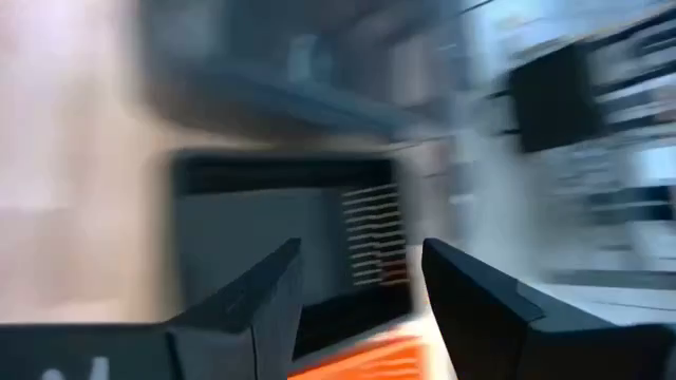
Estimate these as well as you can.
### i need the depth for pixel <536, 205>
Approx. 2.50 metres.

### What's the distance from my viewpoint to pixel <643, 114>?
Approx. 2.33 metres.

### Let me know the depth of pixel <20, 81>.
Approx. 0.30 metres.

